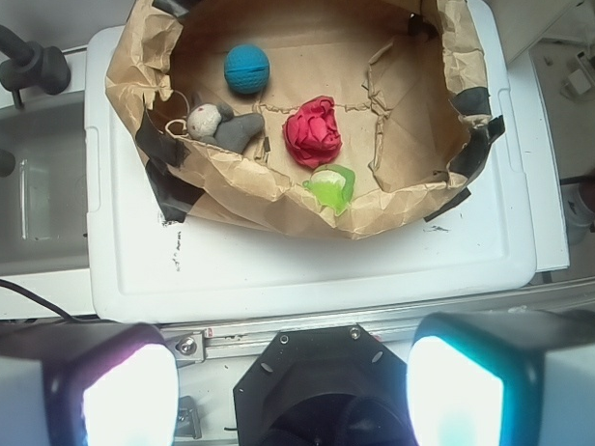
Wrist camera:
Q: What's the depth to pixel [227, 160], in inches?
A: 7.2
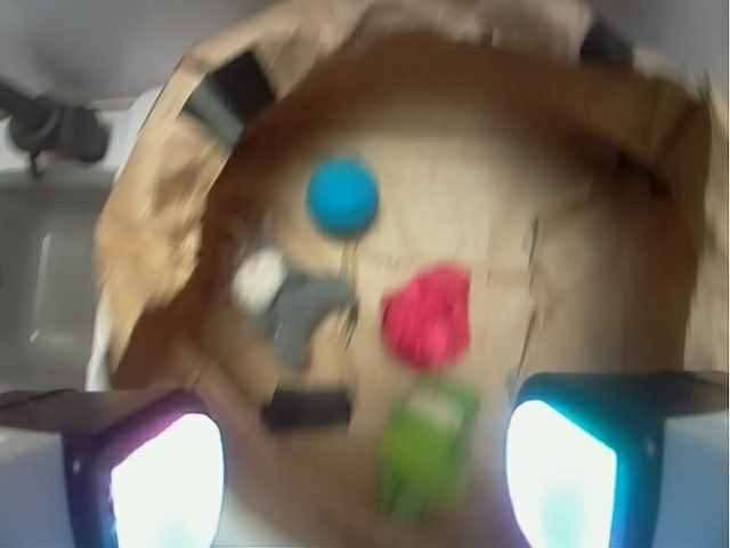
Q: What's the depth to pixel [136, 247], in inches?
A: 5.7
